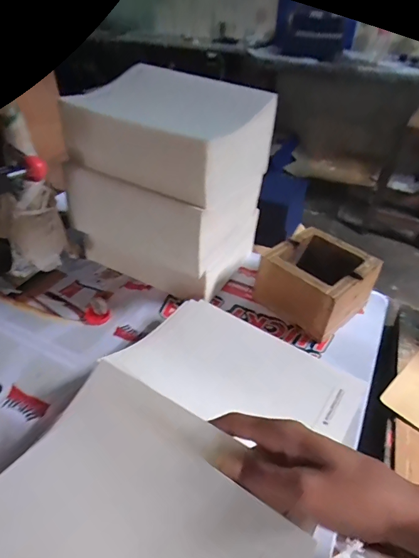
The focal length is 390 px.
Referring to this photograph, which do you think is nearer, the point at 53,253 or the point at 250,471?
the point at 250,471

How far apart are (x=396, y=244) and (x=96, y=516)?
6.986ft

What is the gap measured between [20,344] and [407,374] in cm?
118.5

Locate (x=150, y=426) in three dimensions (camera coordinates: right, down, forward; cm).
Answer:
(-4.8, 12.0, 32.0)

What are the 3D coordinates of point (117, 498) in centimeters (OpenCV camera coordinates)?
(-6.9, 16.6, 29.4)

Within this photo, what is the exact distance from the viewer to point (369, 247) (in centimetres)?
218.4

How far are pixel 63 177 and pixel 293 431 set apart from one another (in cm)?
44.3

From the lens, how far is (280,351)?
0.449m

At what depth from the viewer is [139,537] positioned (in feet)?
0.916

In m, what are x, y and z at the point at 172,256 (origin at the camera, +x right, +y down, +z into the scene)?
(-0.048, -0.030, 0.511)

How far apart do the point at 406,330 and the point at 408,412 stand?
1.338 feet

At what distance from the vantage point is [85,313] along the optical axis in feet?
1.725

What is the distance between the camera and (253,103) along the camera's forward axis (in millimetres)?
494

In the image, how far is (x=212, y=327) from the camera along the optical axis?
466mm

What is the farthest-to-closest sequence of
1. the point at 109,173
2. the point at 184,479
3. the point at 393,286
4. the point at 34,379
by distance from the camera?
the point at 393,286 > the point at 109,173 > the point at 34,379 > the point at 184,479

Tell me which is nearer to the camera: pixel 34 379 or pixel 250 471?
pixel 250 471

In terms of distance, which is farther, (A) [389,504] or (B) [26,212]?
(B) [26,212]

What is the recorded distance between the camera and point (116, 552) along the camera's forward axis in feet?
0.893

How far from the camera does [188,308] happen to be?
1.591 feet

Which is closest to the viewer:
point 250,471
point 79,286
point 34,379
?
point 250,471

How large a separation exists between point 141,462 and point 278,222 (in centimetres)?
160.0

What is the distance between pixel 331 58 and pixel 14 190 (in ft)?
8.207

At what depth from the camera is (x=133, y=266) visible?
57.7cm
